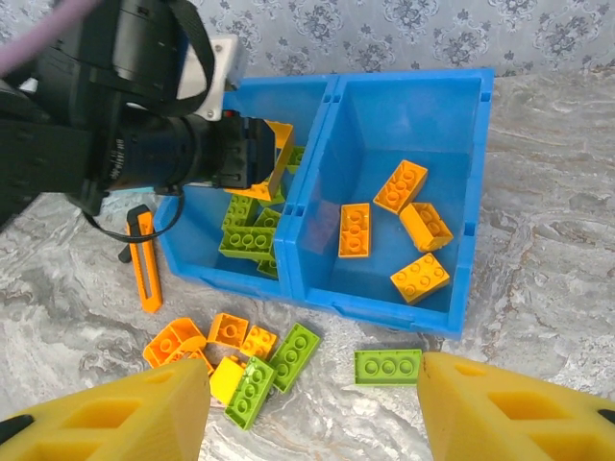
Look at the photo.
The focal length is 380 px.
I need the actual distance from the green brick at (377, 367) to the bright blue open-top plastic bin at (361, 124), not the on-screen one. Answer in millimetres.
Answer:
About 270 mm
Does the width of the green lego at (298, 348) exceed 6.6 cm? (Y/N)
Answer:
N
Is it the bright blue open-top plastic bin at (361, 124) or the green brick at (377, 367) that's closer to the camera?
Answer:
The green brick
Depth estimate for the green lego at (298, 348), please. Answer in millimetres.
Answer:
About 383 mm
